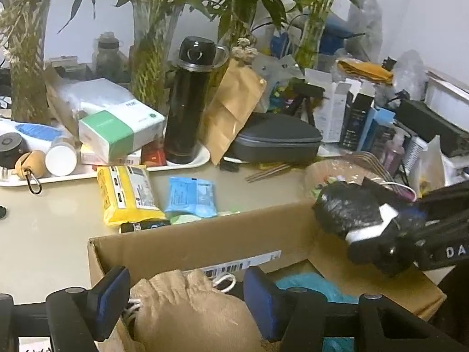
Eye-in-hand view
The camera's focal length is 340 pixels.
How far is the black flask at (196, 60) from where the picture was taken? In mm, please. Answer: 550
Where along the depth axis is the white tray at (0, 176), counting from the camera? In mm, please. Answer: 538
Measured side to side, is the yellow packet at (127, 194) larger than 97 mm? Answer yes or no. Answer: No
